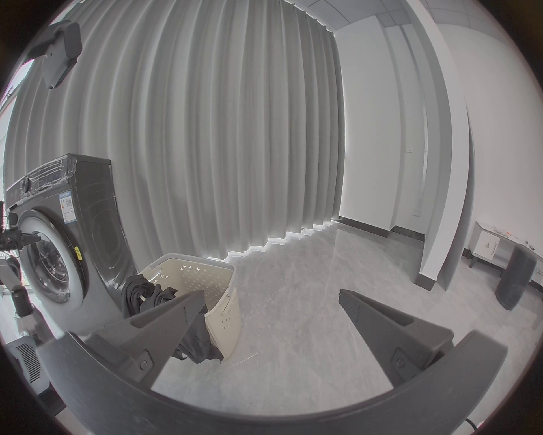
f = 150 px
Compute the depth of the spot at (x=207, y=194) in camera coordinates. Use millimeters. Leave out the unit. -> 962
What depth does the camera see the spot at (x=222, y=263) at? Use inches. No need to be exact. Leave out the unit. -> 21
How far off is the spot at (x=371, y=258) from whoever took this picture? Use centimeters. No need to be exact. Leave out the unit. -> 110
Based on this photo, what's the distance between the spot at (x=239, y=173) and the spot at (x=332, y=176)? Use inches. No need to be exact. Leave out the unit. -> 48
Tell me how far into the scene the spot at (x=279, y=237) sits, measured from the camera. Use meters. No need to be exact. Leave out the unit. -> 1.45
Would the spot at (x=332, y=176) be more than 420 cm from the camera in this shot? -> no
